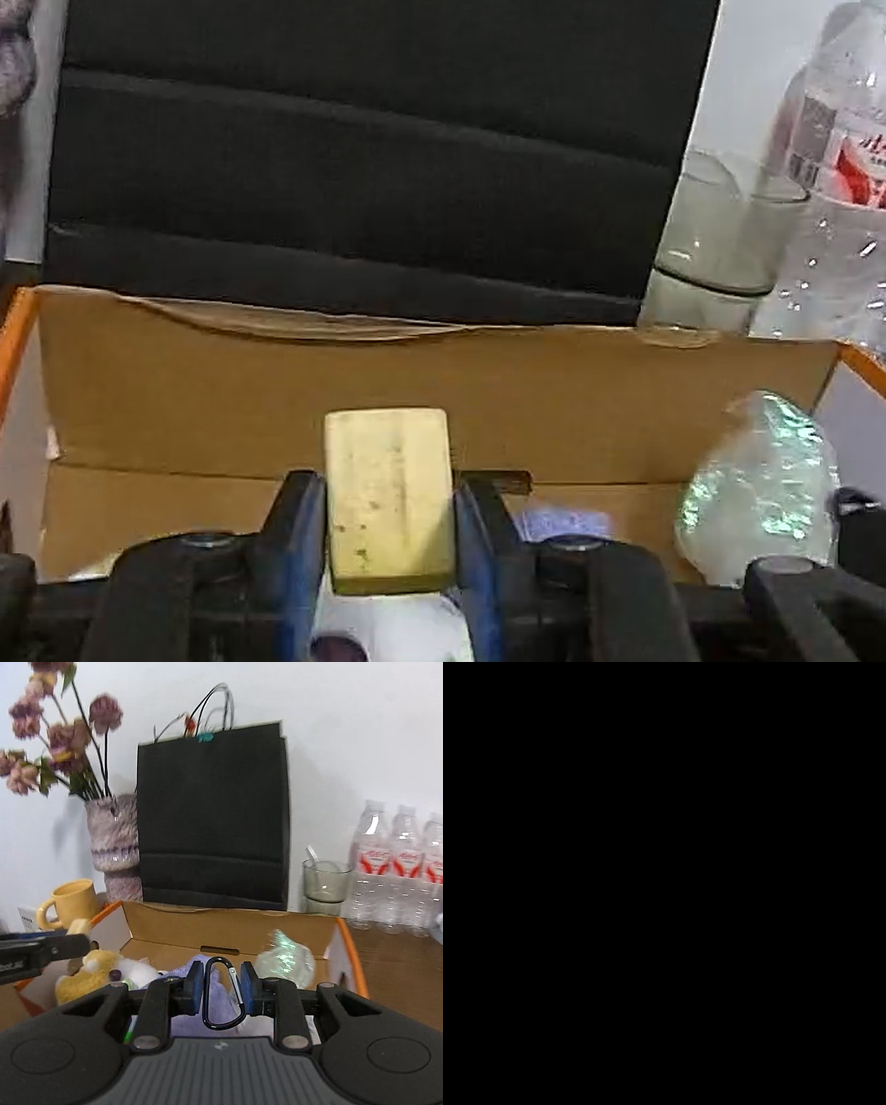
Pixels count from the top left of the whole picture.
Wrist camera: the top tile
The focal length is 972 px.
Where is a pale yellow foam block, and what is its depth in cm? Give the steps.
Position in the image: (383, 495)
Opposite edges: (389, 408), (389, 594)
Size in the image = 594 − 408 = 186 px
Physical size ≈ 2.7 cm
Depth = focal length × physical size ÷ size in the image = 972 × 2.7 ÷ 186 = 14.1 cm
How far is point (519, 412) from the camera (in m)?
0.362
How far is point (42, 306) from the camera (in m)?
0.309
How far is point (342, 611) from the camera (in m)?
0.224
